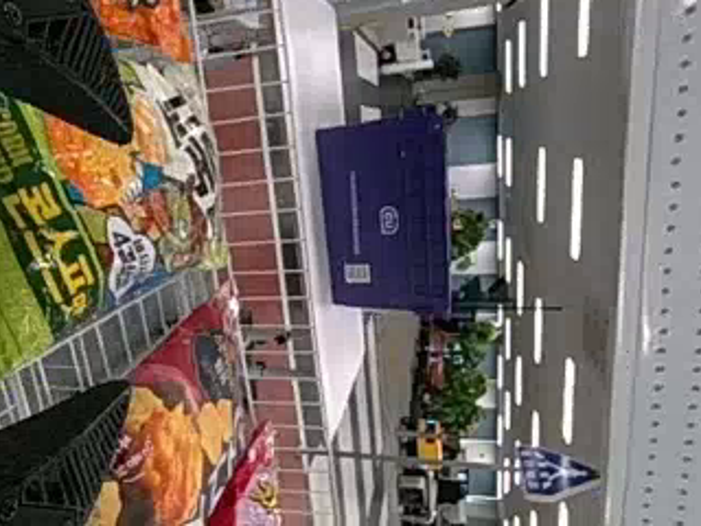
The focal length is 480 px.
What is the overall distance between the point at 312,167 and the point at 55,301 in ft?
3.386

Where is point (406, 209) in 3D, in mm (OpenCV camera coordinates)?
(139, -137, 1219)

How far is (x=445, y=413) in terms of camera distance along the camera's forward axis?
8.552 meters

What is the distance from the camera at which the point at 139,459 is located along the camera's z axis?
25.9 cm

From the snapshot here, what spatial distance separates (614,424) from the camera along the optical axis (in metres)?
0.400

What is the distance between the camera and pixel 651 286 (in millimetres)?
370

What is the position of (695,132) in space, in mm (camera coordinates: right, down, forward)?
(239, -91, 342)

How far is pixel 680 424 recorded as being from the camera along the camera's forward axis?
0.394 metres

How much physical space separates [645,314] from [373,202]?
0.899m

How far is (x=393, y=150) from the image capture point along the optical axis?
1182 millimetres

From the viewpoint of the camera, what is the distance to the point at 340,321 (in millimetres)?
1410

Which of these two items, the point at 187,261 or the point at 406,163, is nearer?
the point at 187,261

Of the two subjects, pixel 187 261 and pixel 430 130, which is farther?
pixel 430 130

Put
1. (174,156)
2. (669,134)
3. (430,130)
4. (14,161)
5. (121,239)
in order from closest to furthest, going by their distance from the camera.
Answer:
(14,161) → (121,239) → (174,156) → (669,134) → (430,130)

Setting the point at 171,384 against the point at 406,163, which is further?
the point at 406,163

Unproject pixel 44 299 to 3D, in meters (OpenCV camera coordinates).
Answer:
(-0.142, 0.017, 0.210)

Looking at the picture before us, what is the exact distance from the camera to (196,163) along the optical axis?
12.52 inches

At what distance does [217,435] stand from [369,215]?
96.6 centimetres

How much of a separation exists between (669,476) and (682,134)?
0.905 ft

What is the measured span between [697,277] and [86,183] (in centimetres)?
41.3

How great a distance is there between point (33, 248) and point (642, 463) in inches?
18.47

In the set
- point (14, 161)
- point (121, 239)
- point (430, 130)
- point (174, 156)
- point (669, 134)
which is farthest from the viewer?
point (430, 130)

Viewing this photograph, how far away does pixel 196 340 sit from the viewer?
0.334 m
